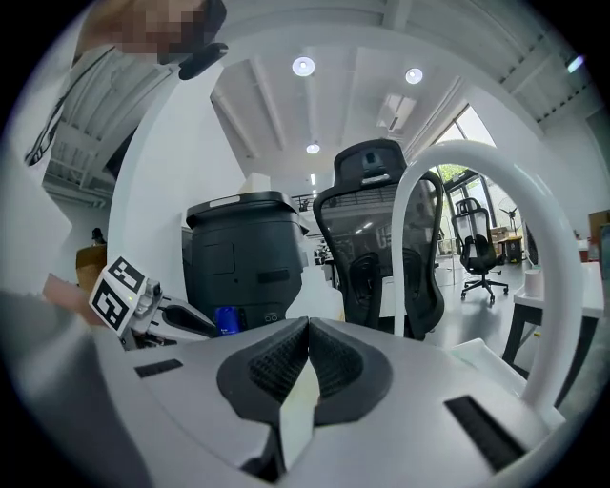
What depth does the camera see the office chair at pixel x=376, y=238 at? Tell me briefly. Maybe 0.543 m.
Nearer to camera: point x=274, y=280, or point x=293, y=136? Answer in a sentence. Point x=274, y=280 is closer to the camera.
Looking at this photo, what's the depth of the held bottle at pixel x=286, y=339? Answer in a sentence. No held bottle in view, so I can't say.
